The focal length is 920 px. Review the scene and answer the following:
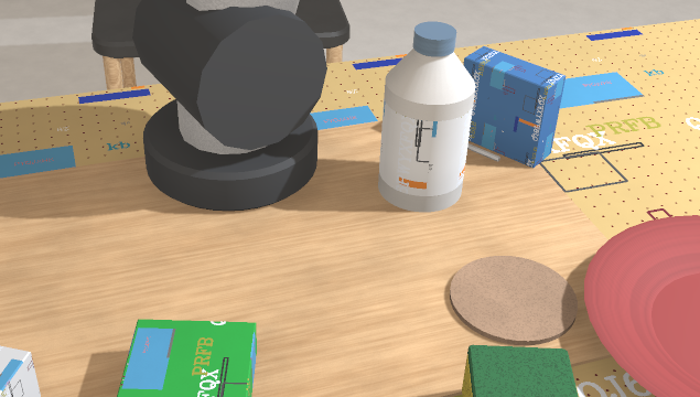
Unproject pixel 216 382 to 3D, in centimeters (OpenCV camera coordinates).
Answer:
(-7.5, 10.4, 52.2)

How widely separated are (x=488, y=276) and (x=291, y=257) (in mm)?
139

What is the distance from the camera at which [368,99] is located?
84.7 centimetres

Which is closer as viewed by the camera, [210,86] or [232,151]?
[210,86]

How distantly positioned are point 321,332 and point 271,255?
0.279 feet

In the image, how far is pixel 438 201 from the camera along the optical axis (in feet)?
2.300

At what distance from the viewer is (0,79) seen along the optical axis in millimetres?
2330

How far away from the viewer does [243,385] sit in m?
0.521

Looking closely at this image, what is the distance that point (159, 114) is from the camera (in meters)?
0.740

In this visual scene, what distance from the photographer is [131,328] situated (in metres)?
0.591

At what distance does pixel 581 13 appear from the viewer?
2.793 m

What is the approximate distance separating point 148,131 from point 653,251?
1.272ft

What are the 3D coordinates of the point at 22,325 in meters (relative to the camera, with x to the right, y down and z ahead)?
(-0.209, 0.081, 0.589)

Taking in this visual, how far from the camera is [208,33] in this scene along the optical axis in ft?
2.049

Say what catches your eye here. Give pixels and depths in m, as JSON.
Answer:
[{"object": "box", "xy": [514, 105], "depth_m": 0.743}, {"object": "coaster", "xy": [513, 300], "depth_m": 0.621}, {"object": "bottle", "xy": [426, 124], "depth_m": 0.659}]

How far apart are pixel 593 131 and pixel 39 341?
0.497 meters
